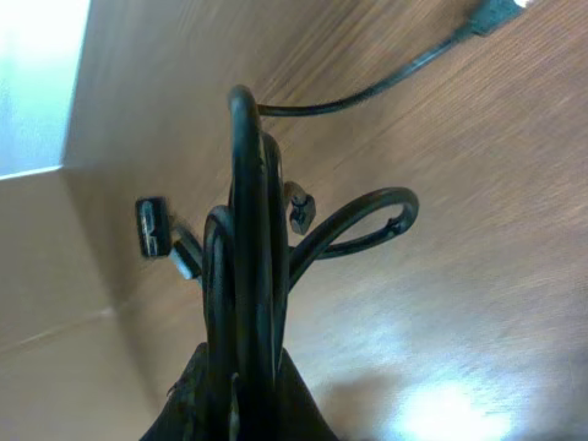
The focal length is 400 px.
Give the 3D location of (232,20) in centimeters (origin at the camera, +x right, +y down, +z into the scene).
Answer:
(-6.2, -20.0, 39.1)

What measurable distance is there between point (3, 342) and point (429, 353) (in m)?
0.88

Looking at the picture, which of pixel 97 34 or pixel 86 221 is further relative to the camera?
pixel 86 221

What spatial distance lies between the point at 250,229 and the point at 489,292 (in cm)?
24.3

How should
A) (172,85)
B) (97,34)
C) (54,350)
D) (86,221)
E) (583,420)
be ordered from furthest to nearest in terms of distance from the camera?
(86,221), (54,350), (97,34), (172,85), (583,420)

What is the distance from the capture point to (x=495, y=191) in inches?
10.31

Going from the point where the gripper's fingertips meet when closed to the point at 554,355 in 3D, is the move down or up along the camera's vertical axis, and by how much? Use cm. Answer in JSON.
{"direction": "down", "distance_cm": 4.9}

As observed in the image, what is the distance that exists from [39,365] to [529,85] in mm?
982

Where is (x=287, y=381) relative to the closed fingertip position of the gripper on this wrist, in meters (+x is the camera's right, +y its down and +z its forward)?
(0.009, -0.005, -0.020)

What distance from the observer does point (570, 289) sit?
0.812ft

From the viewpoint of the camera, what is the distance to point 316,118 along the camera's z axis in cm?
34.7

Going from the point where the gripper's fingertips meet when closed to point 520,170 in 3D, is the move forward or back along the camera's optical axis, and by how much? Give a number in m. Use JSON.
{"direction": "forward", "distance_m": 0.155}

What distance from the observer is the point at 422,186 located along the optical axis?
0.29 m

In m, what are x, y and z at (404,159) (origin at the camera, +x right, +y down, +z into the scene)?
(0.079, -0.044, 0.299)

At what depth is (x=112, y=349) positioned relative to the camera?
91.0cm

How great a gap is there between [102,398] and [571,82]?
3.227 feet

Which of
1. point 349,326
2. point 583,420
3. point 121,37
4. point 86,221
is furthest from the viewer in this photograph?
point 86,221

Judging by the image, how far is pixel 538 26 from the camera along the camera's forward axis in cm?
22.5

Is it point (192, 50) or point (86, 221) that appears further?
point (86, 221)

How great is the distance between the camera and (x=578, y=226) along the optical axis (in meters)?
0.24

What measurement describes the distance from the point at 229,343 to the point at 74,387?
37.81 inches

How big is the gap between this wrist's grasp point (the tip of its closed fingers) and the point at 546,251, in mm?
223

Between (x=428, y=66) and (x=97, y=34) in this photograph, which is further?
(x=97, y=34)

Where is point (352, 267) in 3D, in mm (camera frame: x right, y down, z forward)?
(51, 42, 363)

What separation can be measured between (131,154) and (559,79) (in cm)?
59.8

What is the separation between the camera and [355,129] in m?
0.32

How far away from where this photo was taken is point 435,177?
28.7cm
